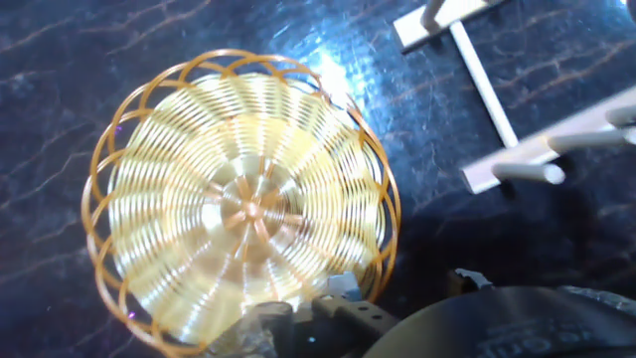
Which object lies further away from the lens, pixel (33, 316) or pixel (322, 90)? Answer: pixel (33, 316)
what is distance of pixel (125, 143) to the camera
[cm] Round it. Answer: 33cm
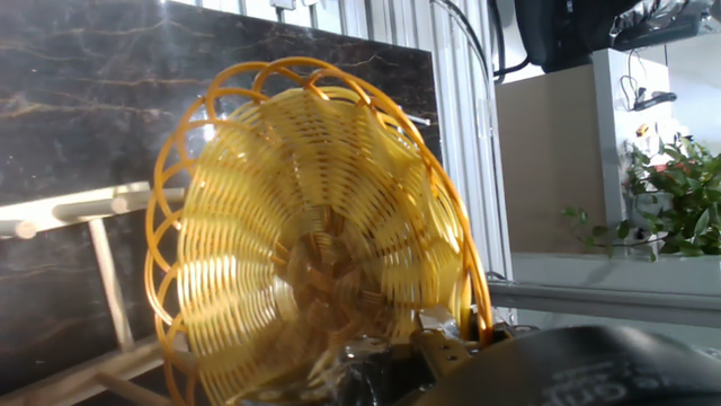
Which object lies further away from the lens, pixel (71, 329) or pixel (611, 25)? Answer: pixel (611, 25)
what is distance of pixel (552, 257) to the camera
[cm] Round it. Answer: 195cm
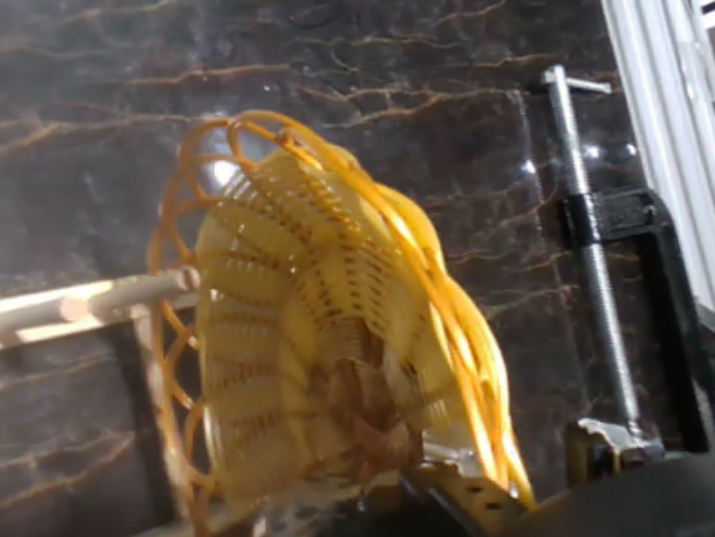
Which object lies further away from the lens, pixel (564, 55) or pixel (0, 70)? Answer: pixel (564, 55)
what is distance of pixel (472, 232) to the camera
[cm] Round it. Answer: 55cm
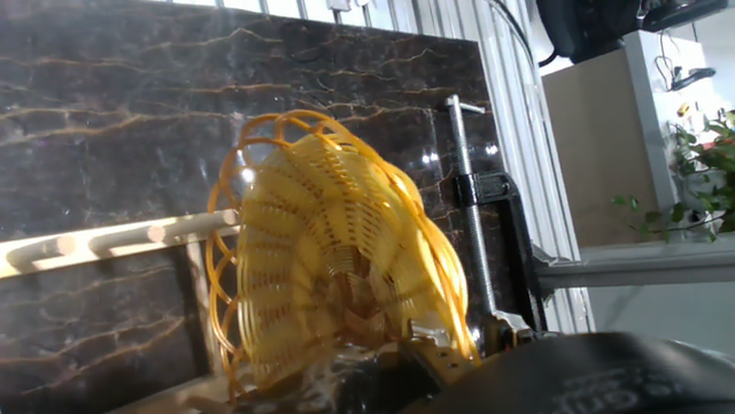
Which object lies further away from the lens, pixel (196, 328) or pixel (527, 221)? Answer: pixel (527, 221)
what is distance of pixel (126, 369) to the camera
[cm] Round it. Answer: 34cm
